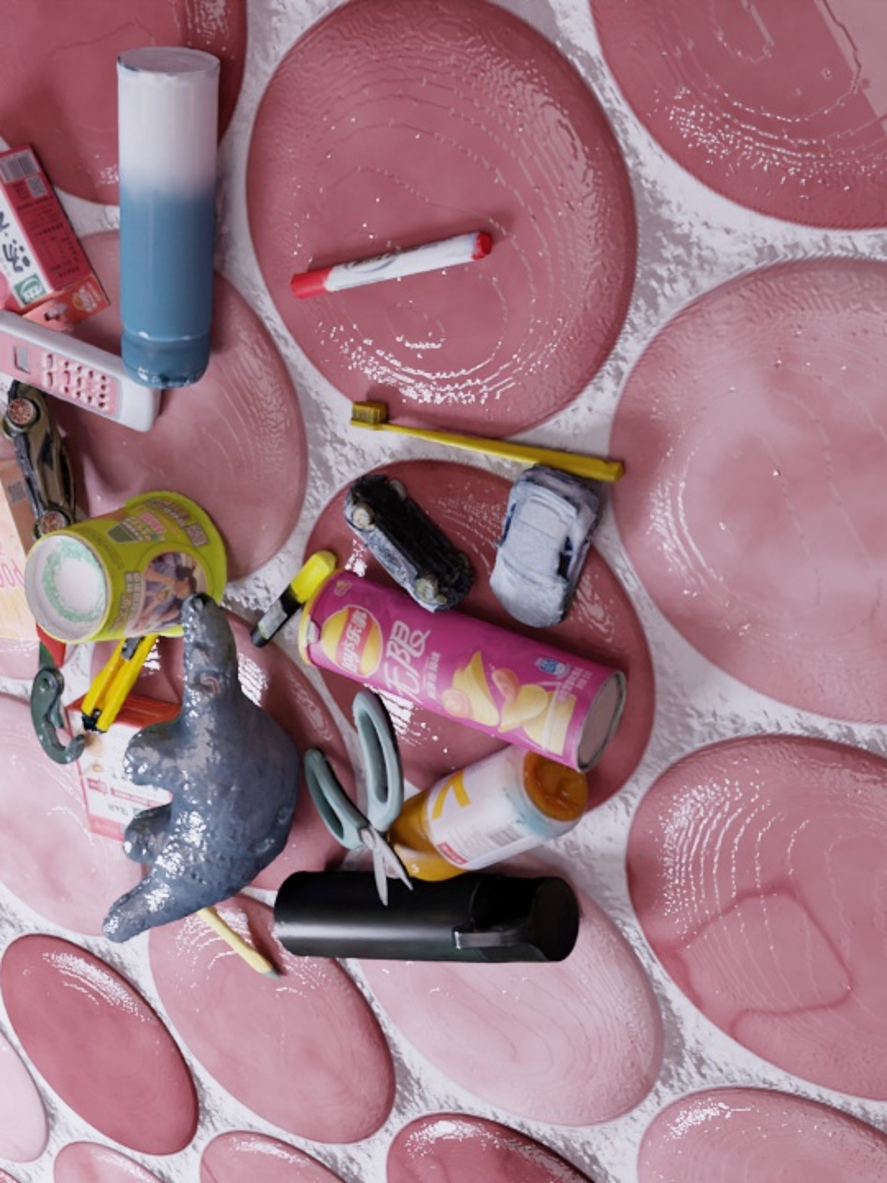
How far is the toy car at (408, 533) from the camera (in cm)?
98.8
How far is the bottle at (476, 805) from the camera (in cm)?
104.8
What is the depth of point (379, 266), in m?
0.914
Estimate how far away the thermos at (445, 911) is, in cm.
111.5
